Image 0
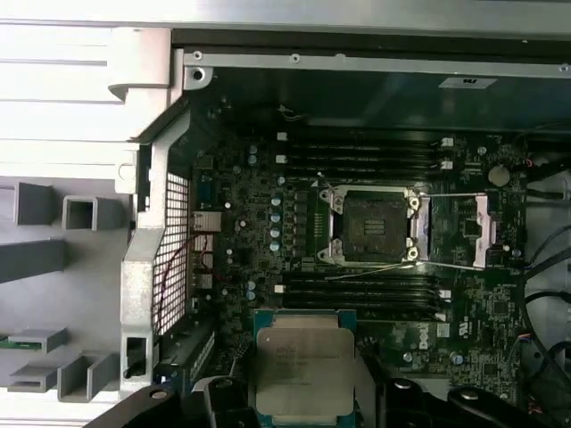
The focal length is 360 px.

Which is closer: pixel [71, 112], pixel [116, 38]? pixel [116, 38]
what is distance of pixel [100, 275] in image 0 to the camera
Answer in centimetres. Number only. 34.3
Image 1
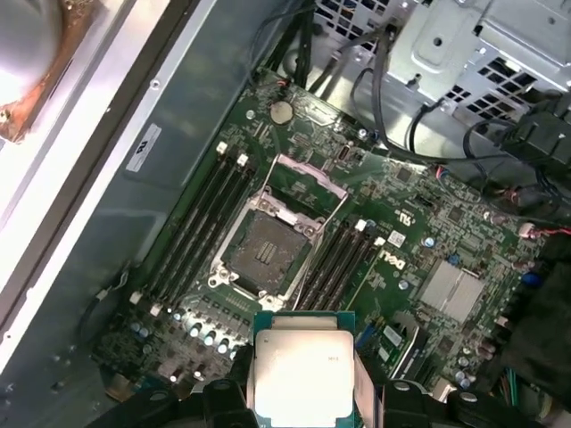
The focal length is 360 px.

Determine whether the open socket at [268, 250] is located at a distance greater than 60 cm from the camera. no
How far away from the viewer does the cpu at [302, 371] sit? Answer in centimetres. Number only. 15.1
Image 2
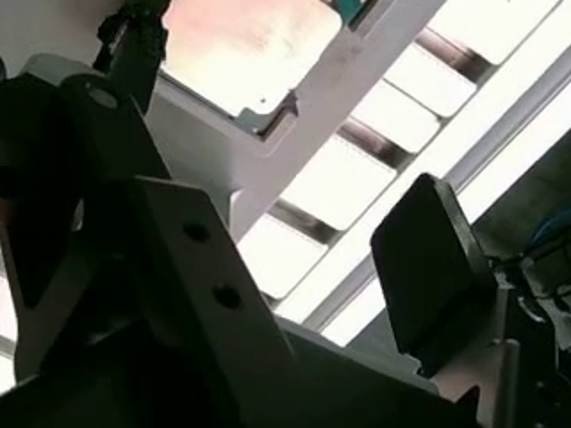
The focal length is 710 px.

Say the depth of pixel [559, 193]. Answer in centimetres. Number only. 128.7
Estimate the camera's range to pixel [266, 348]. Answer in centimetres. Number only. 7.9
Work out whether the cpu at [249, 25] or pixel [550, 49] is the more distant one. pixel [550, 49]
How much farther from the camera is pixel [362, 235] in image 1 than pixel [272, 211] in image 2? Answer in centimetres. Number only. 5.1
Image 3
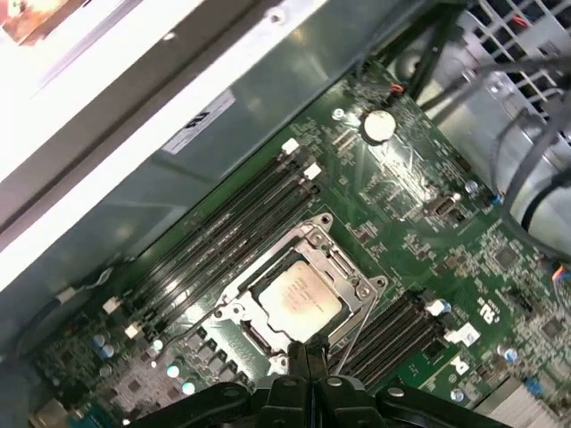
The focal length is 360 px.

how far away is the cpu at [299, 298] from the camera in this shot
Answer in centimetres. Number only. 22.8
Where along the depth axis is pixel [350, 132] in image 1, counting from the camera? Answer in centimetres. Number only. 31.8
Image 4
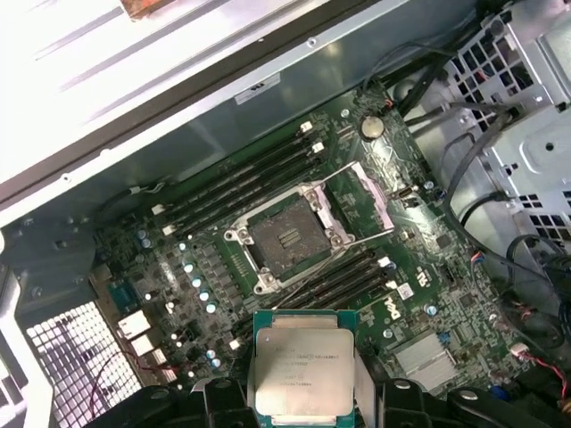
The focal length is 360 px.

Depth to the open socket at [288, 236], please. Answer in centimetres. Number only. 32.0
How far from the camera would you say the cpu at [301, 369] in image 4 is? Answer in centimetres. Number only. 15.2
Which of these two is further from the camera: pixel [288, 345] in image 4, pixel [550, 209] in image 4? pixel [550, 209] in image 4
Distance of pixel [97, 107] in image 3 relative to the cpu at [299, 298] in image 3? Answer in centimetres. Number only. 17.4
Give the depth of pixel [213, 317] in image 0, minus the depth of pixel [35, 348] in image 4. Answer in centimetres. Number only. 13.2
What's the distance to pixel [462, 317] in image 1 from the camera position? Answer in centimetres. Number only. 30.8
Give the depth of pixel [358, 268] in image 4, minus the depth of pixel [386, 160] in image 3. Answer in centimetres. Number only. 8.3
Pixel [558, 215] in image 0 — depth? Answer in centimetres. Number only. 34.2
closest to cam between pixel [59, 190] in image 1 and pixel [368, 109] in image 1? pixel [59, 190] in image 1
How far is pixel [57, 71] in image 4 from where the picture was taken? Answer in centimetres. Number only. 34.2
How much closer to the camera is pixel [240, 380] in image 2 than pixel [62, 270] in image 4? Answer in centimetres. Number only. 16.3
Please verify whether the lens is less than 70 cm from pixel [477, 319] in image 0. yes
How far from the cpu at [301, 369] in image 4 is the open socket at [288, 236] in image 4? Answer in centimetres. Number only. 17.5
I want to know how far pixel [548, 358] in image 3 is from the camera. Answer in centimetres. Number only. 24.0
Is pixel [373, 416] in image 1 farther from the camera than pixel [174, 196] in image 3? no
